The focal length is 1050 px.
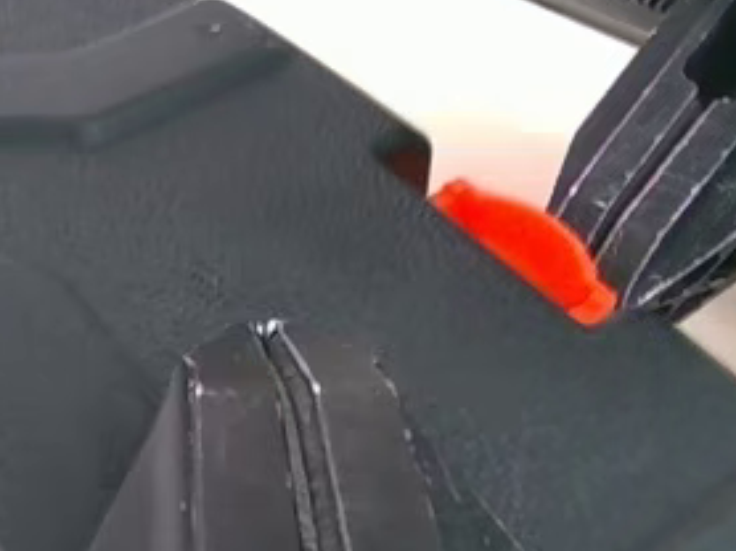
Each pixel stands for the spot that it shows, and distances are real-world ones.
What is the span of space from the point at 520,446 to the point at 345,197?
0.040 m

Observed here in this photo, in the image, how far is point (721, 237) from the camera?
0.156 m

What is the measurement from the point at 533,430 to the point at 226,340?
43mm

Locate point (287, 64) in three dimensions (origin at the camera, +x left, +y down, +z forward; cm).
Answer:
(1.2, -3.0, 15.2)

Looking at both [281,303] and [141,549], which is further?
[281,303]

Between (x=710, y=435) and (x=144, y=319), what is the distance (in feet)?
0.207

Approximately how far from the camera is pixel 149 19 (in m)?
0.154

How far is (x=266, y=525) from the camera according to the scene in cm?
6.4

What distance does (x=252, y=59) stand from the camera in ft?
0.491

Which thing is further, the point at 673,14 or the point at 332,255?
the point at 673,14

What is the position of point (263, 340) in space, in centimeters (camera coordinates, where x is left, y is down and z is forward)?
(0.9, 0.6, 9.0)

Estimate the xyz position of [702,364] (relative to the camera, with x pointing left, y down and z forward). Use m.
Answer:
(-0.038, 0.010, 0.129)

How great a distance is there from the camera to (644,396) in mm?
124

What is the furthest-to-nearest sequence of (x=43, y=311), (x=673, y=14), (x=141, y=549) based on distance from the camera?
(x=673, y=14) > (x=43, y=311) > (x=141, y=549)

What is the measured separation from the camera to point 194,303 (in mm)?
119

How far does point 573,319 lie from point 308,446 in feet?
0.216

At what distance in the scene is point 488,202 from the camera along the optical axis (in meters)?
0.140

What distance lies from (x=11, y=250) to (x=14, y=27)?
4.6 cm

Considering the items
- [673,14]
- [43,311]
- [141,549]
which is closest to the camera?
[141,549]

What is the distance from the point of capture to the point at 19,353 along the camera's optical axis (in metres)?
0.108

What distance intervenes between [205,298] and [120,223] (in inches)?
0.61

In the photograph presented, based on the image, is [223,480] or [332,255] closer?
[223,480]

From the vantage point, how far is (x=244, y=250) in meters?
0.127
